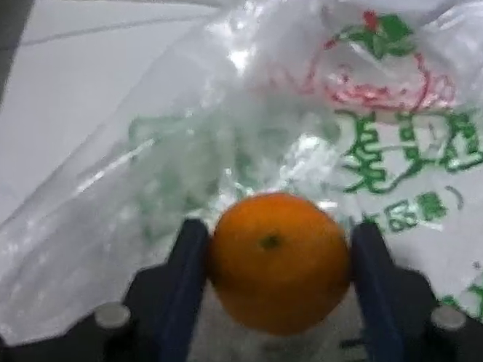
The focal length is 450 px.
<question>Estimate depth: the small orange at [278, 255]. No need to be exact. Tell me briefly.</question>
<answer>From the viewpoint of this photo, the small orange at [278, 255] is 11 cm away.</answer>
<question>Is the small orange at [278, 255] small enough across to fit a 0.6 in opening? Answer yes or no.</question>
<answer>no</answer>
